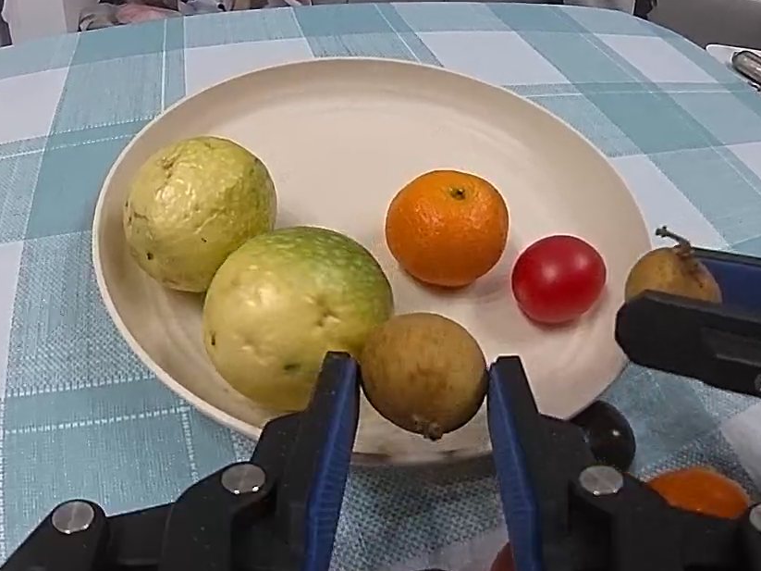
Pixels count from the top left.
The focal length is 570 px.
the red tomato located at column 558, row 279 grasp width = 3.2 cm
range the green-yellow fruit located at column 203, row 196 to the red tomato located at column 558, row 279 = 11.0 cm
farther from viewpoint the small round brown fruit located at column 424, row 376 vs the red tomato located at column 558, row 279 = The red tomato
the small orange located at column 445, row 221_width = 4.0 cm
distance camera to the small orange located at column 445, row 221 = 17.6 cm
